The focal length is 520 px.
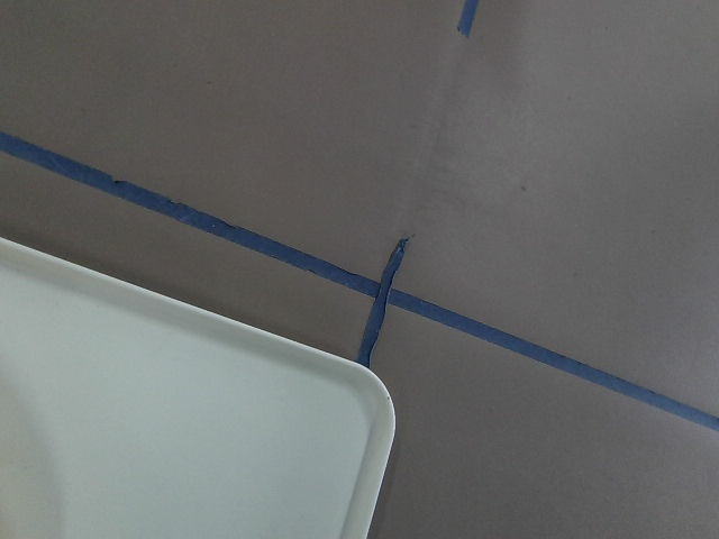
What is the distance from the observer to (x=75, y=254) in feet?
0.892

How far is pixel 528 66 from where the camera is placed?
0.397m

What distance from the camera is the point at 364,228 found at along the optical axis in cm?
32.9

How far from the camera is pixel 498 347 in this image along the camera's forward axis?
0.345 meters

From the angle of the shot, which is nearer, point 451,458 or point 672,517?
point 451,458

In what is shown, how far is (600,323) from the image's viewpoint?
375mm

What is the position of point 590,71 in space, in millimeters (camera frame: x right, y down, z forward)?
(184, -161, 417)

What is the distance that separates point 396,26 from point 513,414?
276mm

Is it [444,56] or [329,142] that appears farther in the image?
[444,56]

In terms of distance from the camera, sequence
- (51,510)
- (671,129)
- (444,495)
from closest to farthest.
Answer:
(51,510) → (444,495) → (671,129)

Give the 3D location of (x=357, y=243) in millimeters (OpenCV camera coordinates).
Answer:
(-1, -18, 325)

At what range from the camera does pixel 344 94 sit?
341 mm

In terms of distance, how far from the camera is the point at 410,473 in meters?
0.310

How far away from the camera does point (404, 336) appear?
324mm

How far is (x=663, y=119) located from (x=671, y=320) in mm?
169

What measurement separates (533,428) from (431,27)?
286 millimetres

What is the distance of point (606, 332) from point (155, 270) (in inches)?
12.02

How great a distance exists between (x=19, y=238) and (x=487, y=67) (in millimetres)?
320

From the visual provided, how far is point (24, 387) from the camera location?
0.252 metres

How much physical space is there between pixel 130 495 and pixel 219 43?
260mm

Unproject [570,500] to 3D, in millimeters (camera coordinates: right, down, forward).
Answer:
(137, 149, 341)

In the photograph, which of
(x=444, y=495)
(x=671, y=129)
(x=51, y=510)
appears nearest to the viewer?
(x=51, y=510)

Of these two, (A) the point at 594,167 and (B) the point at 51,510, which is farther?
(A) the point at 594,167
